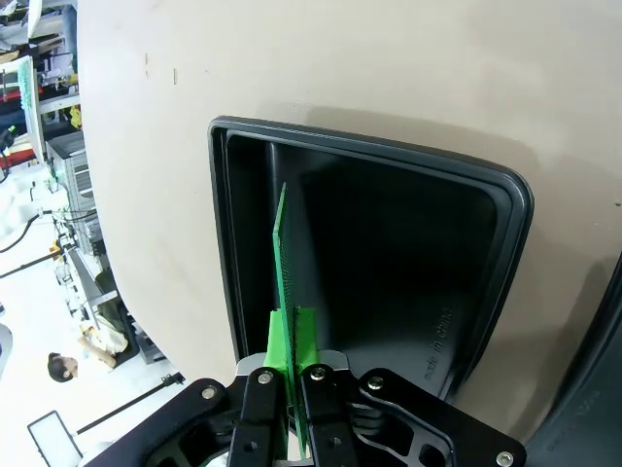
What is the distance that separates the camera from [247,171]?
168 millimetres

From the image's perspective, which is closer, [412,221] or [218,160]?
[412,221]

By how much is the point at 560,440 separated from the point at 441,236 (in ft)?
0.35

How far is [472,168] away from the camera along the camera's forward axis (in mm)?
83

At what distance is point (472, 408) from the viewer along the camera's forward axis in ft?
0.46

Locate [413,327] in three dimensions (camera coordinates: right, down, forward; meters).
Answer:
(0.046, 0.038, 0.150)

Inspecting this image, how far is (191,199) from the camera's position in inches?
10.12

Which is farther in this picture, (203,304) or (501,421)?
(203,304)

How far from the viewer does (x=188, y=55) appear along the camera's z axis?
20.3 centimetres

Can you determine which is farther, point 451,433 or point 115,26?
point 115,26

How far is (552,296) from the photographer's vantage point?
0.10m

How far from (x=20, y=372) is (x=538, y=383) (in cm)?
332.4

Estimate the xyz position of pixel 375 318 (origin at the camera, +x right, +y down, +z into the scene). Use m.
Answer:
(0.031, 0.037, 0.165)

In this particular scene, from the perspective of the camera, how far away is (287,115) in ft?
0.53

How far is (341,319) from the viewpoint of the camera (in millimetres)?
181

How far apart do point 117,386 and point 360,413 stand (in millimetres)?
3242

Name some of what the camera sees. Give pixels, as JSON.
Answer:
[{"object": "green BCB", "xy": [283, 262]}]

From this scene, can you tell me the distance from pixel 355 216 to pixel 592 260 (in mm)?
98
